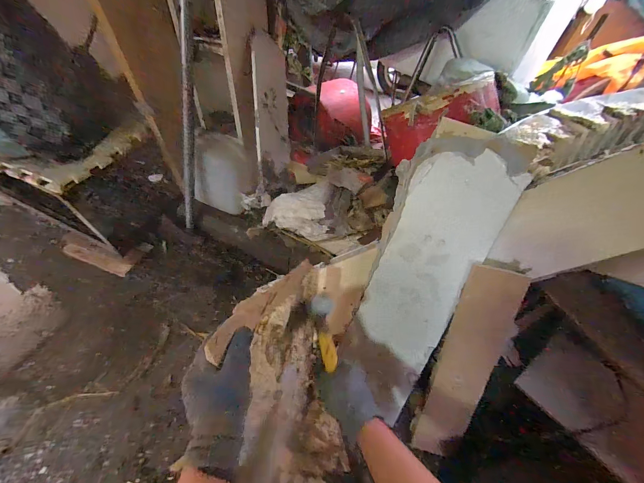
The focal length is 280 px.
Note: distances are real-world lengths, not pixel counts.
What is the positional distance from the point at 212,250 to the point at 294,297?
2.145 ft

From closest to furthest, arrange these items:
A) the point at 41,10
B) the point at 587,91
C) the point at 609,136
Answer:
1. the point at 609,136
2. the point at 41,10
3. the point at 587,91

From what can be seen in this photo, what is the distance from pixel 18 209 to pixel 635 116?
1.983 m

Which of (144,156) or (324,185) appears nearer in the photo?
(324,185)

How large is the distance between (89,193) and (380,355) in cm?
119.3

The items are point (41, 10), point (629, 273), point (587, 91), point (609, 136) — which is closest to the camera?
point (629, 273)

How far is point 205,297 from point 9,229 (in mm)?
885

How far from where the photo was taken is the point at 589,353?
59.9 centimetres

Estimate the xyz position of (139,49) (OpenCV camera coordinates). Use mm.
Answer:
(-478, -504, 746)

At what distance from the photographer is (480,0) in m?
0.776

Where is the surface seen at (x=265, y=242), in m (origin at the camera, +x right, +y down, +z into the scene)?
(-0.201, 0.003, 1.021)

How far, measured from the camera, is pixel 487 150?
52.5cm

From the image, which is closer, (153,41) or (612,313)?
(612,313)

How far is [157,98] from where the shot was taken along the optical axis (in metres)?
0.838

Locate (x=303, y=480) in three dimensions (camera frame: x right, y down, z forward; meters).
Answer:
(-0.042, 0.540, 0.645)

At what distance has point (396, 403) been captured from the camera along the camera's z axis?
694 millimetres

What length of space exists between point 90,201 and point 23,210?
1.052 feet

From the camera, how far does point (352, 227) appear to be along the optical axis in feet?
2.812

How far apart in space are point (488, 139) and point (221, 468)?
2.075 ft

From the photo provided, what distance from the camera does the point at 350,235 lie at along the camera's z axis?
863mm

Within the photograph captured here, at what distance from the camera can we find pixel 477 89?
0.679 meters

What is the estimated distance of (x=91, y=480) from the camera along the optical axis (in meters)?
0.630
